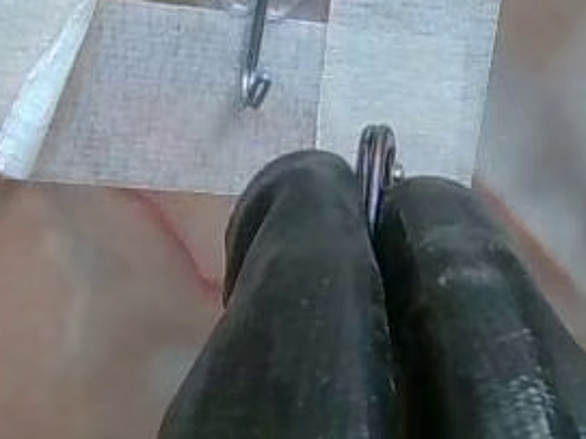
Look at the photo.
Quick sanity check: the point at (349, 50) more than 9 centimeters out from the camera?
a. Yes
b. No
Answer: a.
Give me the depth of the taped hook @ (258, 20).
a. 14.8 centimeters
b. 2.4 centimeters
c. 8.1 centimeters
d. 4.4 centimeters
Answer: a.
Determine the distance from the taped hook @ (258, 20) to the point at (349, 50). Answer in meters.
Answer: 0.018 meters
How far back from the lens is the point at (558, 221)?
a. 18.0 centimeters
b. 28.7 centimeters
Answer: a.
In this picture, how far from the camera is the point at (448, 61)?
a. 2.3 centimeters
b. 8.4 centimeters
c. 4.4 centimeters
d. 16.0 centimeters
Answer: d.
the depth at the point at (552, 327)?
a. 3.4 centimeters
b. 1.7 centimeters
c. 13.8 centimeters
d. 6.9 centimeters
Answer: d.
